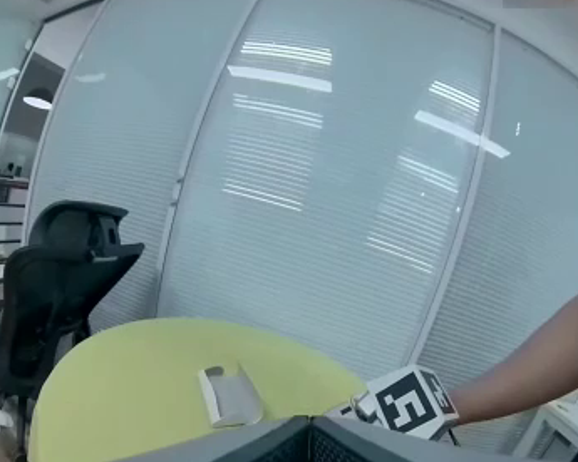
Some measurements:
<question>Work out how far point (523,168) is from point (171,457). In millimetres, please. A rough figure will do. Return JSON.</question>
<answer>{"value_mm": 1308}</answer>
<question>From the camera's viewpoint, is point (411,223) closer in than point (149,129)? Return JSON.</question>
<answer>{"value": true}</answer>
<question>closest to cam between point (253,245) and point (171,457)? Return JSON.</question>
<answer>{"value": "point (171,457)"}</answer>
<question>Work out how far point (225,221) is from the camera's viewpoint. In millimetres, please. A rough figure will do. Return JSON.</question>
<answer>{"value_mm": 993}</answer>
<question>I'm checking: point (523,168) further than 2000 millimeters from the camera? Return JSON.</question>
<answer>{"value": false}</answer>
<question>Camera distance of point (315,124) (millimetres)? A rough figure will do. Return JSON.</question>
<answer>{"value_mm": 972}</answer>
